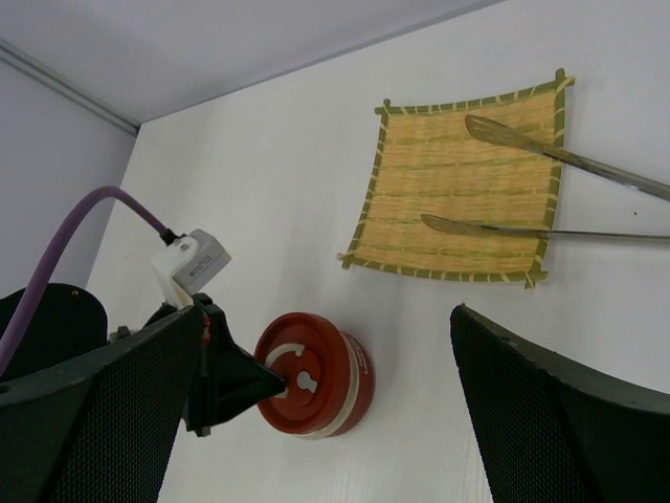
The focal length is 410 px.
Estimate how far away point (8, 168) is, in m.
0.820
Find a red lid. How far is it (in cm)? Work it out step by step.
Position in the image: (300, 345)
Endpoints: (298, 314), (307, 432)
Apparent span = sqrt((307 - 298)^2 + (432 - 314)^2) = 118 px
Actual span: about 11.0 cm
Depth = focal length * actual span / apparent span = 410 * 11.0 / 118 = 38.2 cm
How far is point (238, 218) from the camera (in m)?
0.648
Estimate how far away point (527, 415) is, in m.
0.092
